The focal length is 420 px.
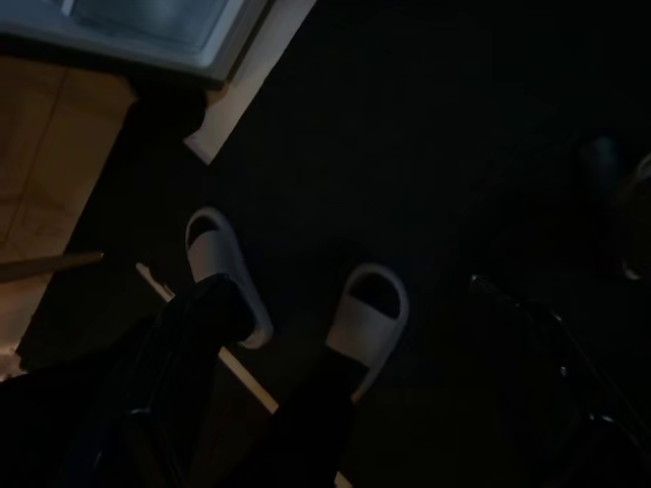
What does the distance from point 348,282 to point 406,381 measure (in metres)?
0.18

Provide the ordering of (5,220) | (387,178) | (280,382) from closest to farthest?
1. (387,178)
2. (280,382)
3. (5,220)

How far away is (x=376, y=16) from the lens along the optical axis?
1.858 feet

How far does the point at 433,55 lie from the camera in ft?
1.82

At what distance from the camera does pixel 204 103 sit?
0.68 m

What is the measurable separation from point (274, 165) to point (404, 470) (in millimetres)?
542

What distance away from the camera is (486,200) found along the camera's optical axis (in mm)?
565

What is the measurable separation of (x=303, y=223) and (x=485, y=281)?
0.56 m

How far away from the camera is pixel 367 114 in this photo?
23.80 inches

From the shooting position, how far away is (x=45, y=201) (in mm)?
885

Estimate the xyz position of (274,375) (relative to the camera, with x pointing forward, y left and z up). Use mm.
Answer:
(737, 101, -238)

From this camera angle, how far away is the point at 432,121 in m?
0.57

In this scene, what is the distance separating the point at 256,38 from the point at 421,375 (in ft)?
1.88

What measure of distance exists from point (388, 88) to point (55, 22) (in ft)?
1.30

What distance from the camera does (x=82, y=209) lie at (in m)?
0.85

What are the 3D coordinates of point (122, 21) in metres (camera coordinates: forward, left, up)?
(0.451, 0.229, 0.242)

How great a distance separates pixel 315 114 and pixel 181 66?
0.20m

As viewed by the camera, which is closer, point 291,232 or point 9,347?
point 291,232

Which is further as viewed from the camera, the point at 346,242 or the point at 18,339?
the point at 18,339

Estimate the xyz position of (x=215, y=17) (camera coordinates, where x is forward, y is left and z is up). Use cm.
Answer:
(55.9, 15.7, 30.5)

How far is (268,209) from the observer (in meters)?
0.68

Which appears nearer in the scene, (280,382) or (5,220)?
(280,382)

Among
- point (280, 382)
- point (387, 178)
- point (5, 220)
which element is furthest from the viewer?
point (5, 220)
